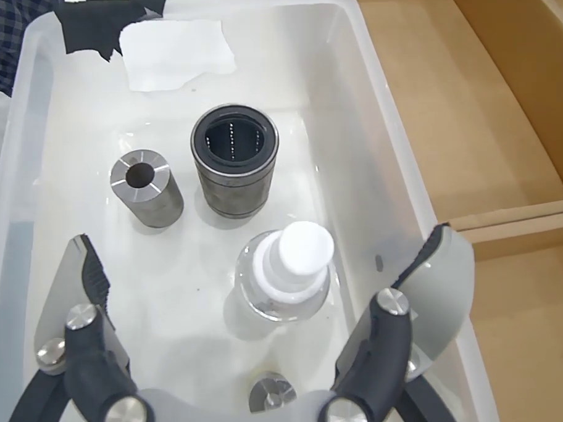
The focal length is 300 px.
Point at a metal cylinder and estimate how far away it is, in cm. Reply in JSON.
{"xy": [233, 140], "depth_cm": 19.1}
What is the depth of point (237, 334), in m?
0.202
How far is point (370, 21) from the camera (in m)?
0.302
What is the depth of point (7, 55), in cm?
44.6
